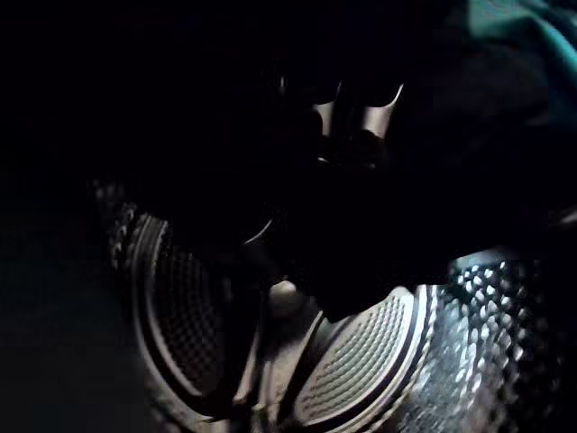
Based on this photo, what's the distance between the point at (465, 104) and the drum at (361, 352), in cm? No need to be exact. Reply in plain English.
That's roughly 48 centimetres.

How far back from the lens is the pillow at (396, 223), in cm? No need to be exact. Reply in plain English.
I don't see any pillow in this image.

